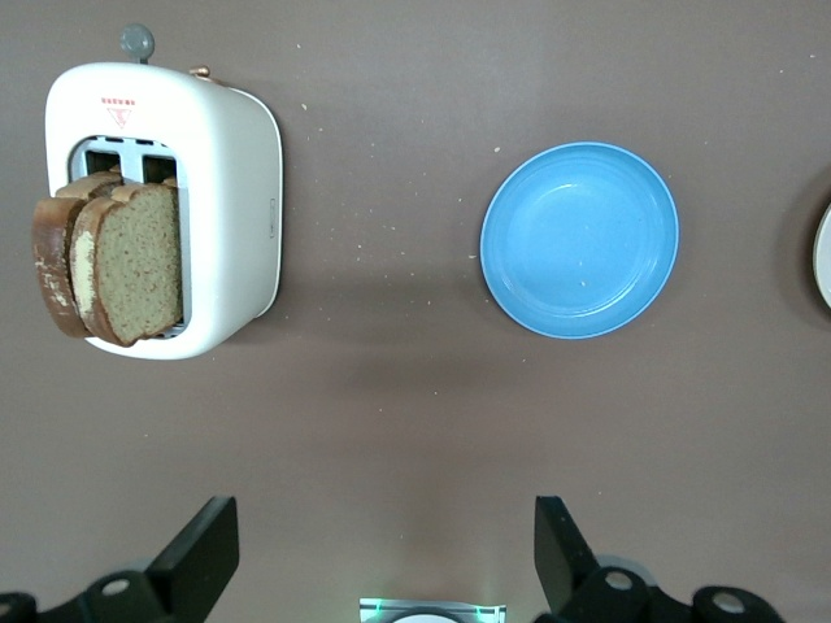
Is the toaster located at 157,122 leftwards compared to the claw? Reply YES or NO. YES.
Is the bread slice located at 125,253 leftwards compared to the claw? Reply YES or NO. YES.
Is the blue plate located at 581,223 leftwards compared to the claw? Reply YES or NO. NO.
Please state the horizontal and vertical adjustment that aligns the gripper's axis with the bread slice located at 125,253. 18.6 centimetres to the left, then 8.9 centimetres up.
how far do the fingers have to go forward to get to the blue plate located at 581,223 Approx. 36.3 centimetres.
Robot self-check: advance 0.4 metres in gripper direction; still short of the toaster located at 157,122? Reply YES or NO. NO.
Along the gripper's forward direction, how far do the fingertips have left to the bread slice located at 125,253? Approx. 17.7 centimetres.
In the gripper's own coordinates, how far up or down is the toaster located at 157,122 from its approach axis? 18.2 centimetres up.
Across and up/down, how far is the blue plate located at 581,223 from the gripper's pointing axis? 17.5 centimetres to the right, then 12.7 centimetres up.
